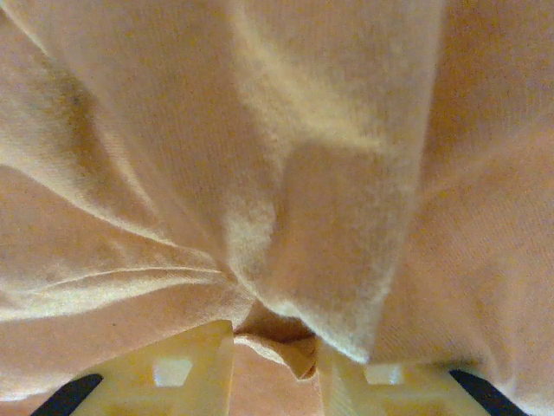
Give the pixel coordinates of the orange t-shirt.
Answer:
(260, 130)

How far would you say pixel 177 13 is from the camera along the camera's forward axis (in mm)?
64

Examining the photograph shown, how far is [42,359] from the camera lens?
0.348ft

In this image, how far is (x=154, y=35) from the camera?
0.065 m

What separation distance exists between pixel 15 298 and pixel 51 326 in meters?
0.016

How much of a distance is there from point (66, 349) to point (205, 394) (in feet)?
0.222

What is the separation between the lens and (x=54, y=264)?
0.085 metres

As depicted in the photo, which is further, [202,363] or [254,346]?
[254,346]

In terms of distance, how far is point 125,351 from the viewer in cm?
10.3

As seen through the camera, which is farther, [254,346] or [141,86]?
[254,346]

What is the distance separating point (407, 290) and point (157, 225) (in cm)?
6.1

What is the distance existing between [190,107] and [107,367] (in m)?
0.054

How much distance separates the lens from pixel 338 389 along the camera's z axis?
0.068 m

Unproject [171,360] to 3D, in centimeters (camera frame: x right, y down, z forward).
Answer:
(-2.1, 3.2, 7.1)

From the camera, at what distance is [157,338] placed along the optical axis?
101 mm

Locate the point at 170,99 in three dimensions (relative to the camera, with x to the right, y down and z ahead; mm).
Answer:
(-20, -22, 67)

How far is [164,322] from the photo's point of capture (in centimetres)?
10.0
